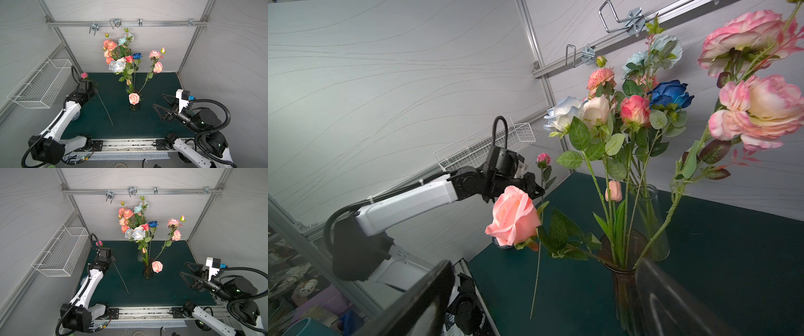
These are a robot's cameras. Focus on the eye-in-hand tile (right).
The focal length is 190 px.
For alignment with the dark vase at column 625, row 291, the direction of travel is right.
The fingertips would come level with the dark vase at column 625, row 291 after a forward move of 166 mm.
